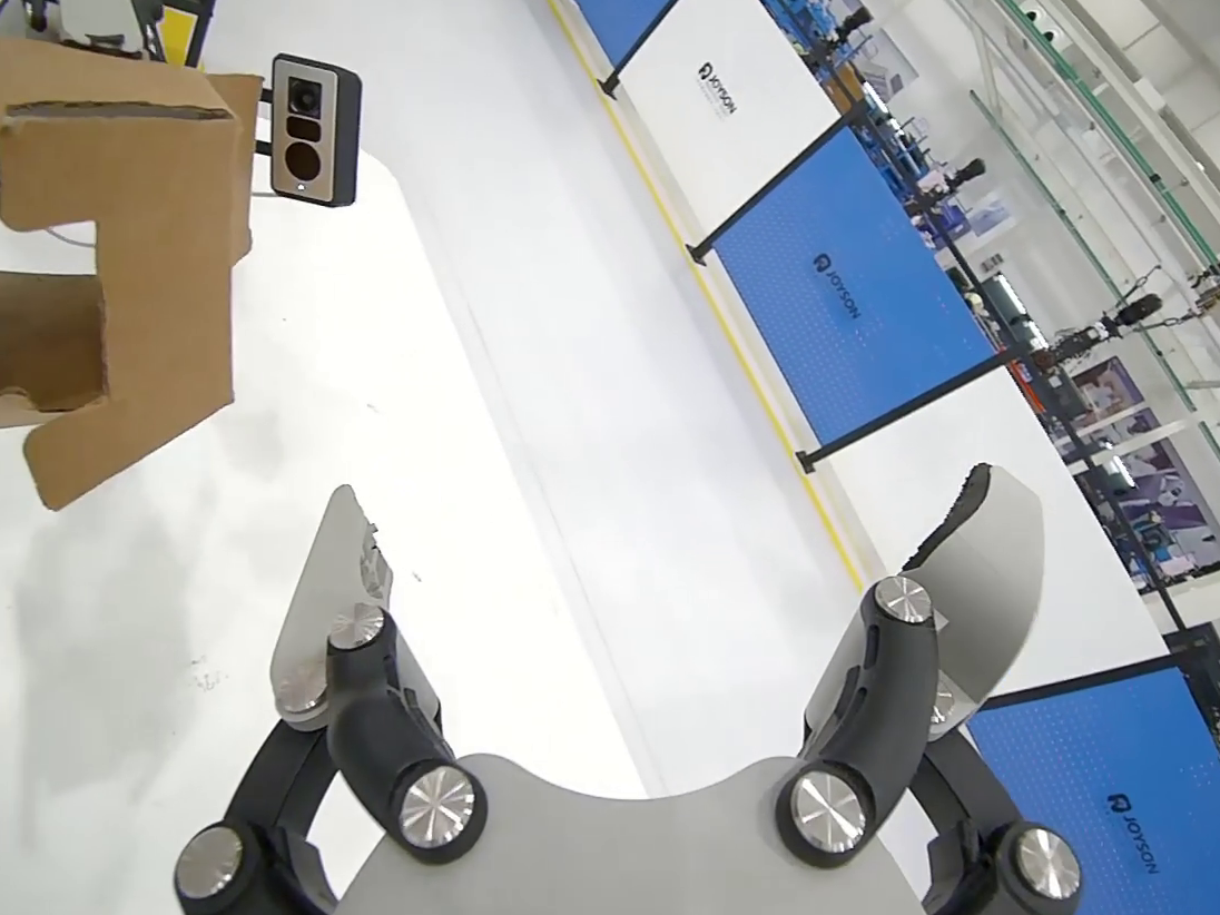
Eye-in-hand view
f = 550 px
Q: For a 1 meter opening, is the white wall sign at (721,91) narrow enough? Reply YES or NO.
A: YES
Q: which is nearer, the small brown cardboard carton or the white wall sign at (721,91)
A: the small brown cardboard carton
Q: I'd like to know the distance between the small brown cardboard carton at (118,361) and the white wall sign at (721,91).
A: 3.18 meters
